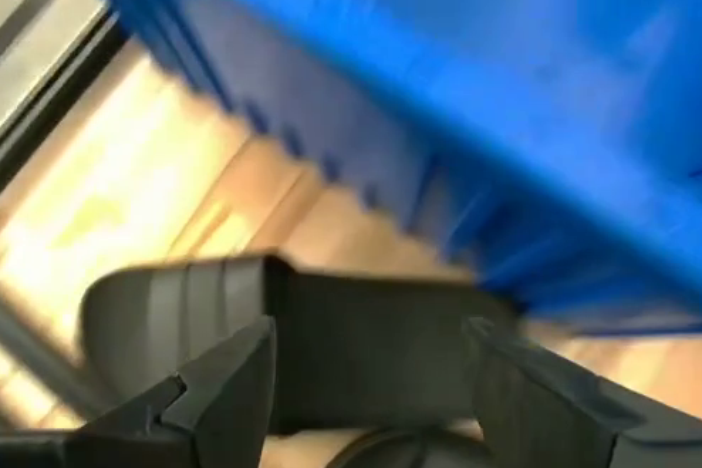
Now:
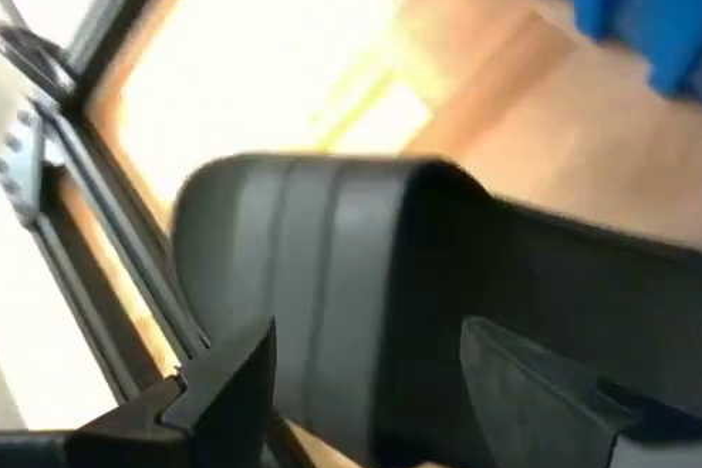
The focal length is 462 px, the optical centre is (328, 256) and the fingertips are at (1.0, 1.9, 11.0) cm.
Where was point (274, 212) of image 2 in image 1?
[177, 297]
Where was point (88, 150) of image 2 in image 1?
out of view
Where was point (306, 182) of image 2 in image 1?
[201, 273]
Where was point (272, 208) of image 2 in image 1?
[175, 294]
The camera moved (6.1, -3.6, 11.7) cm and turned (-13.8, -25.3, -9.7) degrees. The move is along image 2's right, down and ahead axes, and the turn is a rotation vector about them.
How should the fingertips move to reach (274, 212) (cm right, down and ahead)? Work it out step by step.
In image 1: (177, 297)
Lens distortion: small
With the camera's turn undone = (177, 297) rotated by (13.8, 25.3, 9.7) degrees = (391, 176)
Parallax in x = 391 - 274 = 117 px
Pixels from centre = 391 - 328 = 63 px
Depth = (focal length × move right - pixels from centre × move ahead) / parallax = (462 × 6.1 - 63 × 11.7) / 117 = (2818.2 - 737.1) / 117 = 2081.1 / 117 = 17.8 cm
Right of the camera = (x - centre x) × depth / focal length = (274 - 328) × 17.8 / 462 = -2.1 cm
Down from the camera = (y - centre y) × depth / focal length = (212 - 256) × 17.8 / 462 = -1.7 cm
From the fingertips = (right, down, depth) - fingertips = (-2.1, -1.7, 17.8) - (1.0, 1.9, 11.0) = (-3.1, -3.6, 6.8) cm
Is that point where the fingertips would close? no
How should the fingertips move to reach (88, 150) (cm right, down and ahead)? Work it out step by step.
In image 1: out of view, so can't triangulate
Estimated depth ≈ 29.2 cm
Right of the camera ≈ -15.3 cm
Down from the camera ≈ -6.8 cm
From the fingertips = (right, down, depth) - fingertips = (-15.3, -6.8, 29.2) - (1.0, 1.9, 11.0) = (-16.3, -8.7, 18.2) cm
Is that point where the fingertips would close? no
